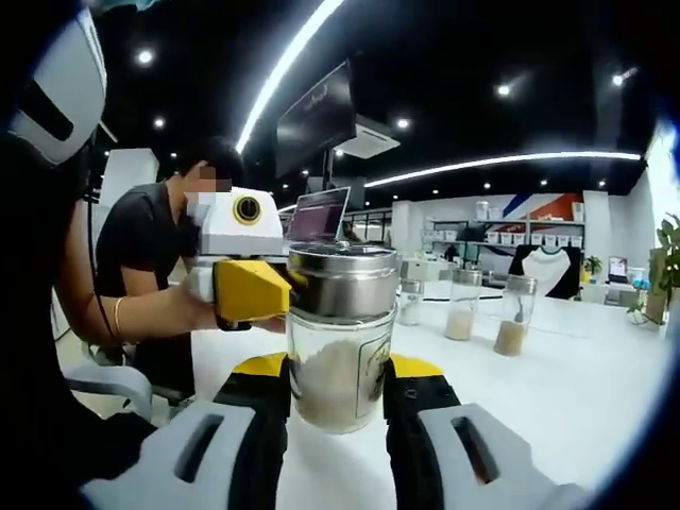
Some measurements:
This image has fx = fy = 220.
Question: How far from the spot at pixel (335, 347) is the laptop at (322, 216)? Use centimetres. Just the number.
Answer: 80.5

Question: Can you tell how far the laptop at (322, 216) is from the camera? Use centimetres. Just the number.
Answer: 85.6

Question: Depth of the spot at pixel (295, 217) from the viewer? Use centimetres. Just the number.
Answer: 101.8

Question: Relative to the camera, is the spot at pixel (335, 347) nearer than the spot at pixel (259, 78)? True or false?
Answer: True.

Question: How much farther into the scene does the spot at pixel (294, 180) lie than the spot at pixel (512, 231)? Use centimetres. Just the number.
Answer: 156.3

